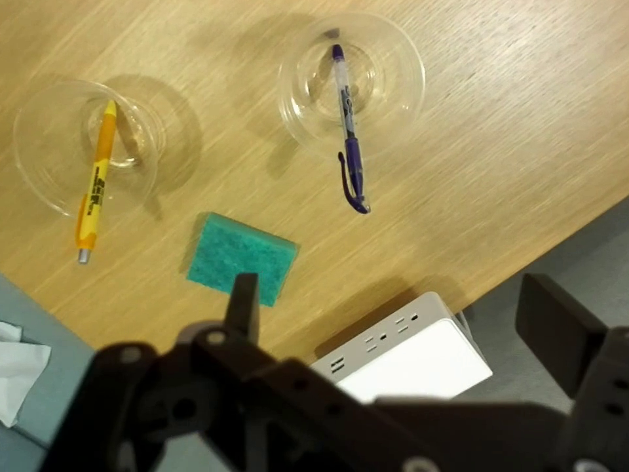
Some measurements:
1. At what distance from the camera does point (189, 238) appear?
42.6 cm
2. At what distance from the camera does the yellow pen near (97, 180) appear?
33.7 cm
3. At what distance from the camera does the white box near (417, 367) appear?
38.3 cm
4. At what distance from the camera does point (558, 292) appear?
14.1 cm
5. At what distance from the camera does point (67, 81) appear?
36.9 cm
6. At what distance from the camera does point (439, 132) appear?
40.3 cm
